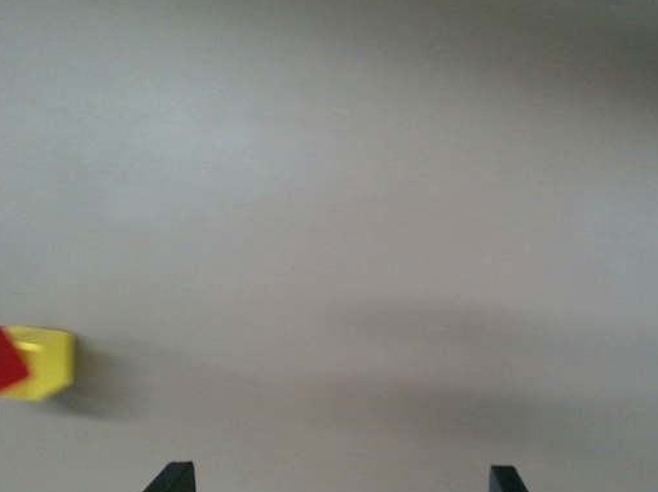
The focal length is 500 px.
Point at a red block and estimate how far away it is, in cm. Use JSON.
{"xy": [5, 366], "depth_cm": 38.3}
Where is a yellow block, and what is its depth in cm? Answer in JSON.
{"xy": [45, 349], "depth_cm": 42.1}
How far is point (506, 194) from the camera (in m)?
0.451
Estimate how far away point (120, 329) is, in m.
0.457
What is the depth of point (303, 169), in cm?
44.3
